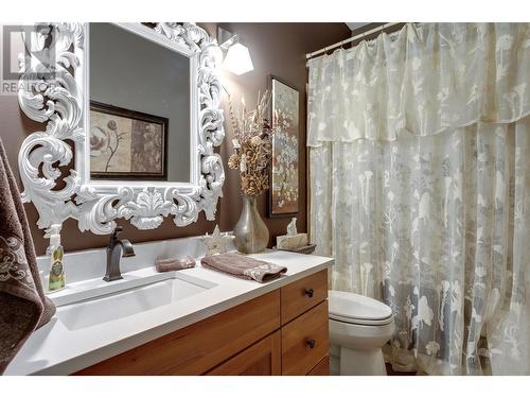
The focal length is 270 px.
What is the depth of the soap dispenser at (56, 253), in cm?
87.7
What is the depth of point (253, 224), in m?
1.419
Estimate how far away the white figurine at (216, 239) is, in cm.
132.4
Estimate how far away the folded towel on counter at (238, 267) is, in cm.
103.9
